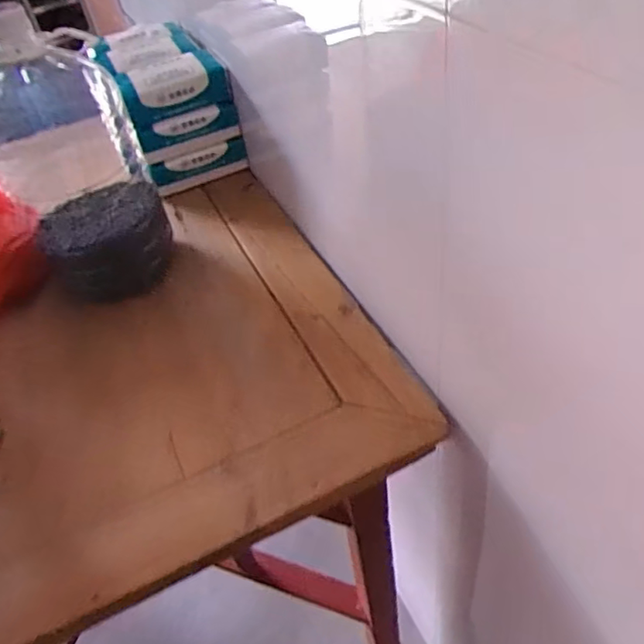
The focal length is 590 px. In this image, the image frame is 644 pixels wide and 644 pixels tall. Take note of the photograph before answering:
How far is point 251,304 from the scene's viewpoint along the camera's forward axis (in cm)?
72.5

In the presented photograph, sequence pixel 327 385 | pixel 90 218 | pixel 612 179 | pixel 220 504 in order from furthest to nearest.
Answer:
pixel 612 179
pixel 90 218
pixel 327 385
pixel 220 504

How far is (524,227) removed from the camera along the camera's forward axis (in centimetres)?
80.3

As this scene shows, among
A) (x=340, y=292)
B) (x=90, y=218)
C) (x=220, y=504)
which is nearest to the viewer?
(x=220, y=504)

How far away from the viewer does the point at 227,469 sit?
0.569 metres

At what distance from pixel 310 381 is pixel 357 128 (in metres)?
0.503

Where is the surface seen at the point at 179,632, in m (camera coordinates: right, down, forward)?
(-0.299, 0.648, 1.227)

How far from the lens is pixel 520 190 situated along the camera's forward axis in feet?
2.873

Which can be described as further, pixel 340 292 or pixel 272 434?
pixel 340 292

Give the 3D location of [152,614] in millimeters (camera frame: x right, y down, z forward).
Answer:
(-348, 602, 1207)

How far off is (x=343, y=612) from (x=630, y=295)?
894 mm

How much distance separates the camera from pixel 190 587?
121.5 centimetres

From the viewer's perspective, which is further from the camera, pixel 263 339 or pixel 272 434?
pixel 263 339

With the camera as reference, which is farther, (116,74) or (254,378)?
(116,74)

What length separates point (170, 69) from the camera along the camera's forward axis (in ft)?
2.861

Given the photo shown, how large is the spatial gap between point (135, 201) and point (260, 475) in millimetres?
413

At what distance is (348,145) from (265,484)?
0.593m

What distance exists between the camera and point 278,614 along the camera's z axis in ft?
4.129

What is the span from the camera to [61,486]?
0.604 meters

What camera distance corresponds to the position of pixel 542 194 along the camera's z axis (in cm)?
86.1

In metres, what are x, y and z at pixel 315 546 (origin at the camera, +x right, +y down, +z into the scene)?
(-0.017, 0.570, 1.488)

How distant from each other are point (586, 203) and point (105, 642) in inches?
46.26

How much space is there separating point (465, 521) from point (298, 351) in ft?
1.568
